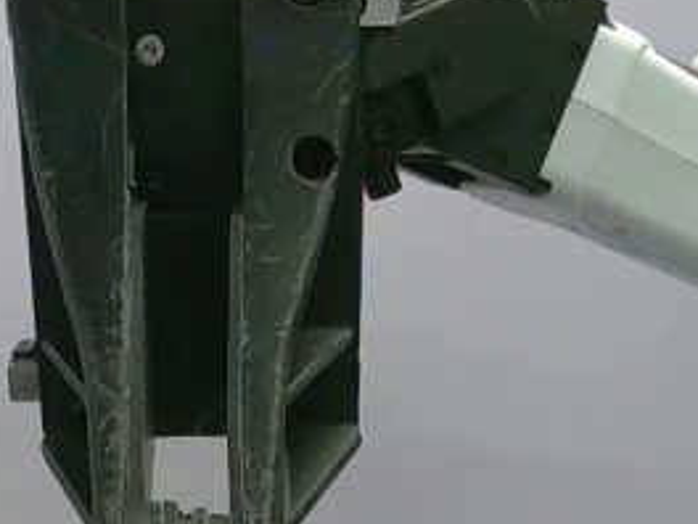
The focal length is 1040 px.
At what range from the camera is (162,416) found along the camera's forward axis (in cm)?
22.5

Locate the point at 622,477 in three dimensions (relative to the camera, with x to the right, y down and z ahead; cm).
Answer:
(18.2, 14.6, 71.4)

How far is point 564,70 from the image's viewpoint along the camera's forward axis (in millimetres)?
313

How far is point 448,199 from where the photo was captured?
0.693 meters

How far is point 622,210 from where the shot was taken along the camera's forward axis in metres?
0.333

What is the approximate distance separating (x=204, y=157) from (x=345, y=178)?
0.029 metres

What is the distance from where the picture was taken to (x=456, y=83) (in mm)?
292

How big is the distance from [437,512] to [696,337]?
201mm

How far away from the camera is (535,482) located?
2.332 ft

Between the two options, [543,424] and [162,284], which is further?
[543,424]

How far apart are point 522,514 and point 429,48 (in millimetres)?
490

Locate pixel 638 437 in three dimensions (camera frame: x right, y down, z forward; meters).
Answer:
(0.190, 0.118, 0.713)

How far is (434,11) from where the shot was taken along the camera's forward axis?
0.288 meters

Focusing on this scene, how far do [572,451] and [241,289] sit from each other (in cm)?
56.6

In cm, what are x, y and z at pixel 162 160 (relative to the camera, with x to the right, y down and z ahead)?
(-3.8, -2.0, 20.9)

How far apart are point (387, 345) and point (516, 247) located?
10.3 cm

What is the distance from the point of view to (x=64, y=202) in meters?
0.186

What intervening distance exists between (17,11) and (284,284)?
72 mm

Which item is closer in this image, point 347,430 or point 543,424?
point 347,430

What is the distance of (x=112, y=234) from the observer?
0.602 feet
